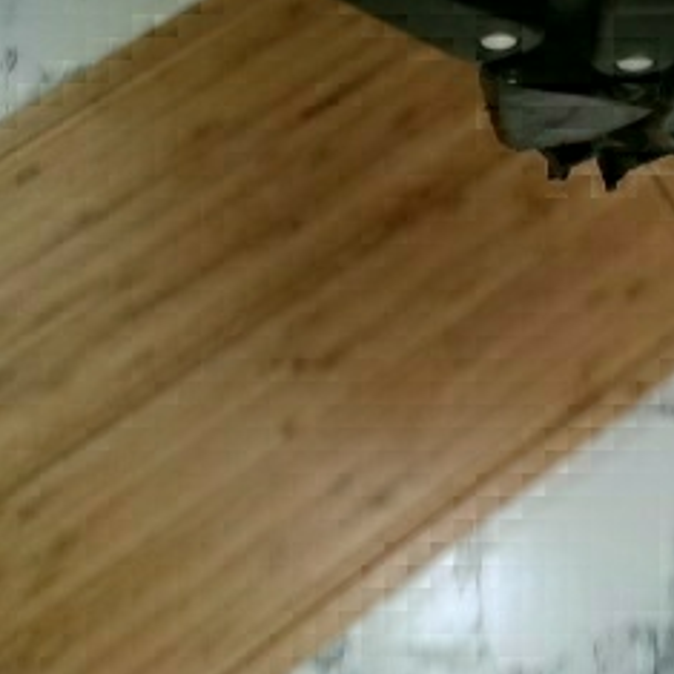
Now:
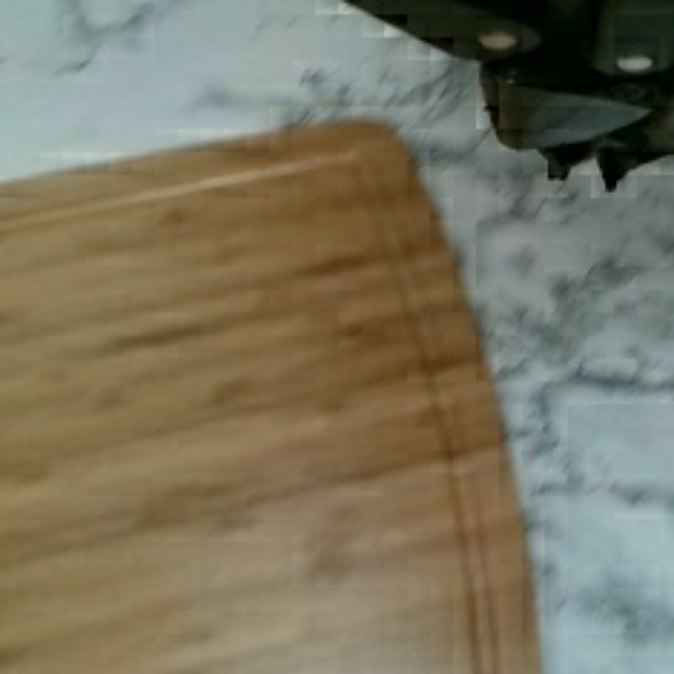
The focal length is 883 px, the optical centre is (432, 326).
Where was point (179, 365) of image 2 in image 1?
[356, 118]
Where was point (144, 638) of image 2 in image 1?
[427, 309]
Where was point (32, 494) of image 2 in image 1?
[294, 246]
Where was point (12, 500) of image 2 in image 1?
[281, 256]
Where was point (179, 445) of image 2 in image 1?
[385, 174]
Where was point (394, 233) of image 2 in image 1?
out of view
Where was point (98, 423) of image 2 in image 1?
[317, 180]
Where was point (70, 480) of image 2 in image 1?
[317, 226]
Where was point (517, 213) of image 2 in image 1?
out of view
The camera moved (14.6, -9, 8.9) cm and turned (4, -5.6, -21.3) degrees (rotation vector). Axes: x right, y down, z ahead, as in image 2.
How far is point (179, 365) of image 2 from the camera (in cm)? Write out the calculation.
Same point in image 1: (356, 118)
Lens distortion: small
With the camera's turn undone = (356, 118) rotated by (-4, 5.6, 21.3) degrees = (509, 183)
Shift in x = 509 - 179 = 330 px
Pixels from centre = 509 - 432 = 77 px
Depth = (focal length · move right - pixels from centre · move ahead) / shift = (883 · 14.6 - 77 · 8.9) / 330 = (12891.8 - 685.3) / 330 = 12206.5 / 330 = 37.0 cm
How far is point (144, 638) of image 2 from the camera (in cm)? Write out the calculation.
Same point in image 1: (427, 309)
Lens distortion: small
With the camera's turn undone = (427, 309) rotated by (-4, 5.6, 21.3) degrees = (507, 385)
Shift in x = 507 - 144 = 363 px
Pixels from centre = 507 - 432 = 75 px
Depth = (focal length · move right - pixels from centre · move ahead) / shift = (883 · 14.6 - 75 · 8.9) / 363 = (12891.8 - 667.5) / 363 = 12224.3 / 363 = 33.7 cm
